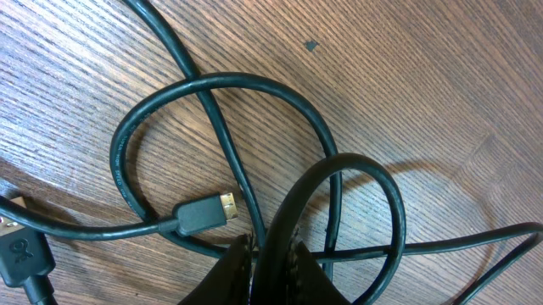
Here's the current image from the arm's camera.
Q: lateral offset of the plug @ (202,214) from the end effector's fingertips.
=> Left by 3.0 cm.
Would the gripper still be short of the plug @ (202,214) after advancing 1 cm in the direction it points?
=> Yes.
